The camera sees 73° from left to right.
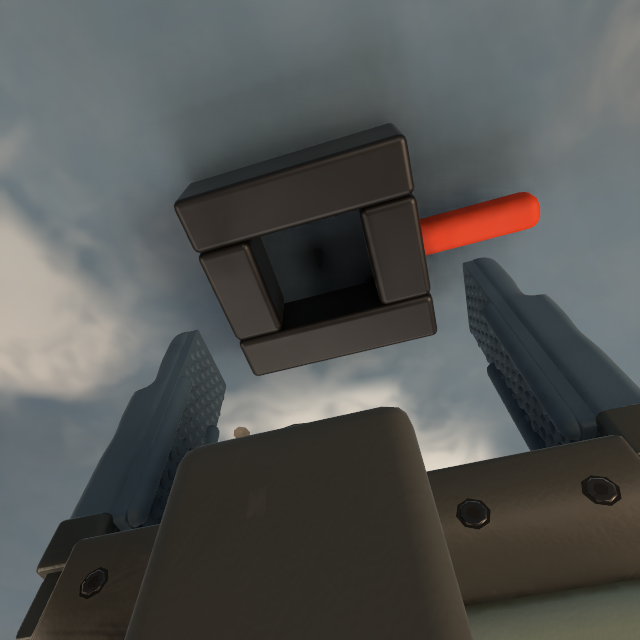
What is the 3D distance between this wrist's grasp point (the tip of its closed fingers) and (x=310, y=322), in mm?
38

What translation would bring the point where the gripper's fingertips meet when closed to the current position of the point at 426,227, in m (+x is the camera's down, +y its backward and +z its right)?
(-0.041, -0.017, 0.038)

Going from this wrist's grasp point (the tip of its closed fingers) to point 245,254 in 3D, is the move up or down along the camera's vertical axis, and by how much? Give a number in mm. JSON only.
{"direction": "up", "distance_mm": 29}

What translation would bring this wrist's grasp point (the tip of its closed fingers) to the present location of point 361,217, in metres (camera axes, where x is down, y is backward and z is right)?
(-0.043, -0.009, 0.011)

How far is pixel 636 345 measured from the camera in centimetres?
23.8

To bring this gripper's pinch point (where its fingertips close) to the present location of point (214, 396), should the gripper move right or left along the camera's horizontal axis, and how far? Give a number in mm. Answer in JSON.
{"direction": "left", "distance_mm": 43}

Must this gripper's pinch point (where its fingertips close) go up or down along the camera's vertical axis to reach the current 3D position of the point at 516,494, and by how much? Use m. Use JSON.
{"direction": "down", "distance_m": 0.022}

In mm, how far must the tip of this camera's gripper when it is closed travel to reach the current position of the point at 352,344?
43

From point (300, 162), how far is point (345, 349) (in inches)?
3.35

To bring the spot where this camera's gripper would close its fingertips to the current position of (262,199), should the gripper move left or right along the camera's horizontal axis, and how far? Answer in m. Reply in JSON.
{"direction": "left", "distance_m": 0.027}

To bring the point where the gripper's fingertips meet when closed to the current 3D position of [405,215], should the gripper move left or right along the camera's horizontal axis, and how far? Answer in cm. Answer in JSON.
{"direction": "right", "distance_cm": 2.7}

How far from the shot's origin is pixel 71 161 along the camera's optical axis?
179mm

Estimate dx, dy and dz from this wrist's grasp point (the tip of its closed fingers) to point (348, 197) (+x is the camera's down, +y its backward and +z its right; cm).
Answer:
(-4.9, -0.4, 0.5)

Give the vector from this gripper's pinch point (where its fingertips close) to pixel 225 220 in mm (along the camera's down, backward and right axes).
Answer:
(-41, -8, -42)

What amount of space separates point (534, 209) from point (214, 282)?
132 mm

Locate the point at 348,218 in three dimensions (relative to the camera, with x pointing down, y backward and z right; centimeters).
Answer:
(-4.6, -19.5, 1.3)

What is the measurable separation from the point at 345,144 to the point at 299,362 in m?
0.097

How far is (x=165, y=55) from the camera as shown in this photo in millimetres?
160

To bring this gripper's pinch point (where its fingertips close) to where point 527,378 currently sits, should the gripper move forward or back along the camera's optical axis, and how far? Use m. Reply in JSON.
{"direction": "back", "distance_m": 0.060}

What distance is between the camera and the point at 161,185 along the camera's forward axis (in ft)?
0.609
